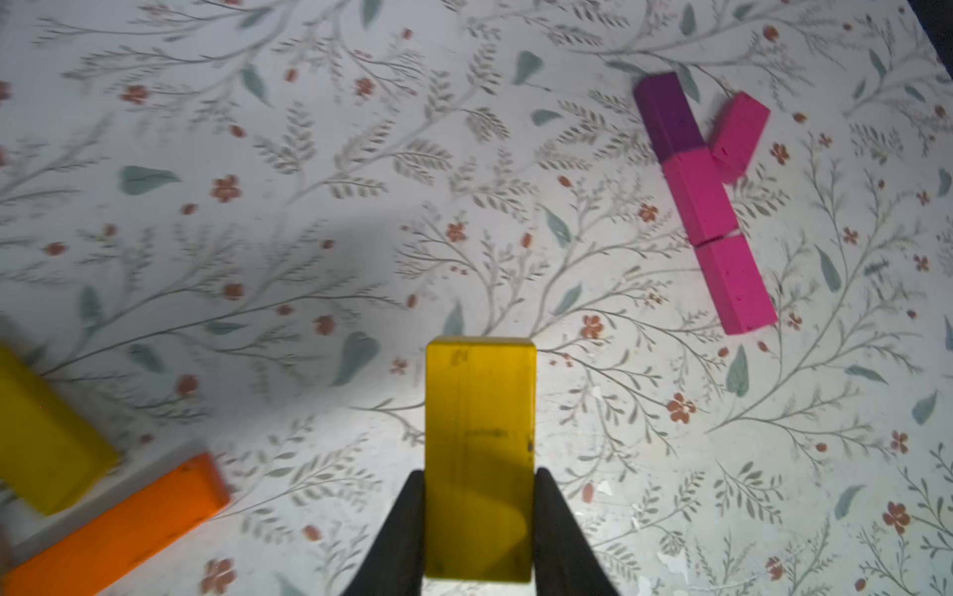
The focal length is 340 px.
Q1. how long is the thing, the purple block located at (666, 116)
I need it in centimetres. Roughly is fine.
A1. 6

Q2. Could a parallel gripper set to 7.1 centimeters close around the pink block located at (726, 259)? Reply YES or NO.
A2. YES

Q3. The purple block located at (666, 116) width? I need it in centimetres. Roughly is fine.
A3. 3

Q4. Now find how far the orange block located at (150, 514) is from the pink block located at (726, 259). I need it in centimetres. Roughly is fine.
A4. 35

Q5. What's the camera depth reading for the purple block located at (666, 116)? I need it in centimetres. Roughly is fine.
A5. 23

